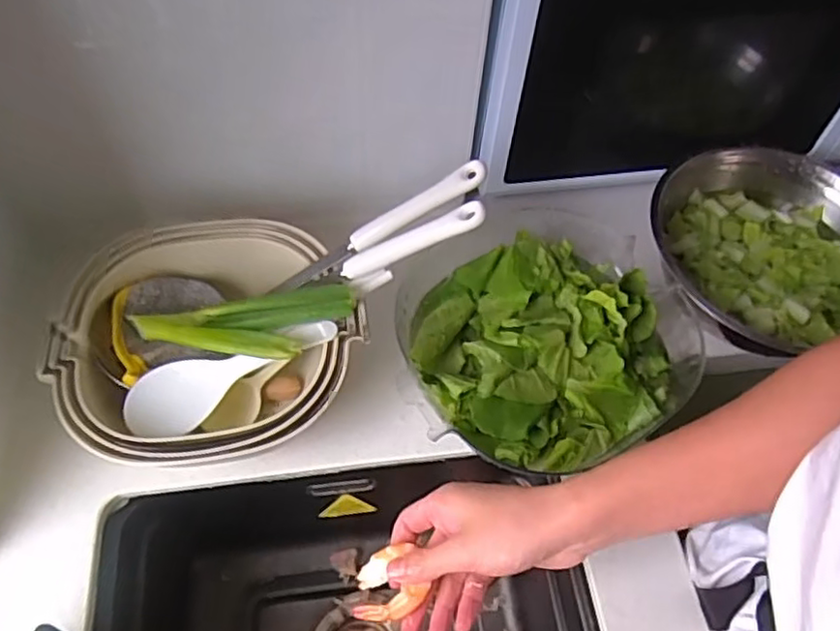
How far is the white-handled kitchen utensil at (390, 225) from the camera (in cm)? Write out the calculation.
Endpoints: (277, 291), (484, 167)
True size ≈ 20.2 cm
Size in the image = √((484 − 277)² + (291 − 167)²) = 241 px
Focal length ≈ 650 px
Distance = focal length × true size ÷ size in the image = 650 × 20.2 ÷ 241 = 54.5 cm
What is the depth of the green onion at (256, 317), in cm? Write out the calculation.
Endpoints: (139, 336), (356, 301)
True size ≈ 17.5 cm
Size in the image = √((356 − 139)² + (336 − 301)²) = 220 px
Distance = focal length × true size ÷ size in the image = 650 × 17.5 ÷ 220 = 51.7 cm
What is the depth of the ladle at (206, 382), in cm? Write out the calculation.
Endpoints: (124, 399), (334, 338)
True size ≈ 17.2 cm
Size in the image = √((334 − 124)² + (399 − 338)²) = 219 px
Distance = focal length × true size ÷ size in the image = 650 × 17.2 ÷ 219 = 51.1 cm
